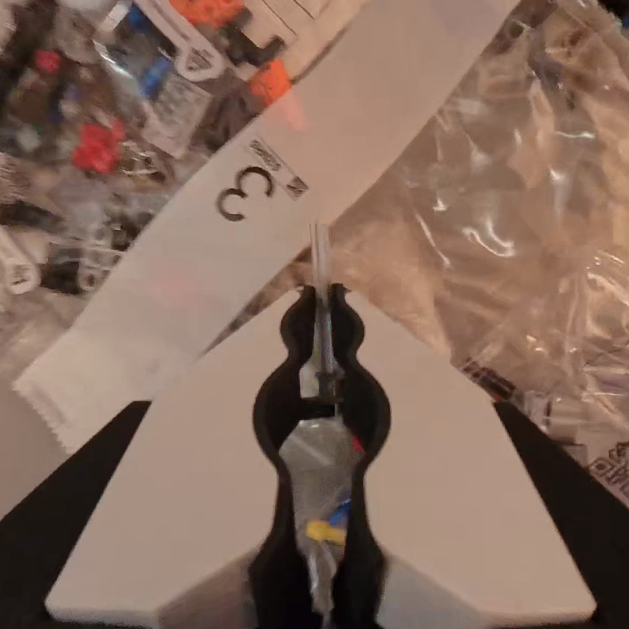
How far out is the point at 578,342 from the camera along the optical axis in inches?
6.39

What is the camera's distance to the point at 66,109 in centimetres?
20.5

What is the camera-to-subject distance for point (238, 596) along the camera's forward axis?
6.6 centimetres

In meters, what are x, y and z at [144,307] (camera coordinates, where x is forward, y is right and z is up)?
(0.193, -0.058, 0.001)

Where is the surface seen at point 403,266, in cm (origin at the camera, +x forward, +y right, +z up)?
(18.7, 2.9, 1.5)

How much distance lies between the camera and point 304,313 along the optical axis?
124 millimetres

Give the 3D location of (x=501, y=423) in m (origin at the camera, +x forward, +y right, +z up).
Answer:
(0.089, 0.030, -0.018)

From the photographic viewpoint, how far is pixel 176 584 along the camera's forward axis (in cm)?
6.4

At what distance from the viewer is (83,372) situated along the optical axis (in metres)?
0.199

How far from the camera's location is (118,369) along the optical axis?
7.75 inches

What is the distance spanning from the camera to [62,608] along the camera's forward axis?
0.062 metres

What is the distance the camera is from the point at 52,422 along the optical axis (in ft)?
0.656
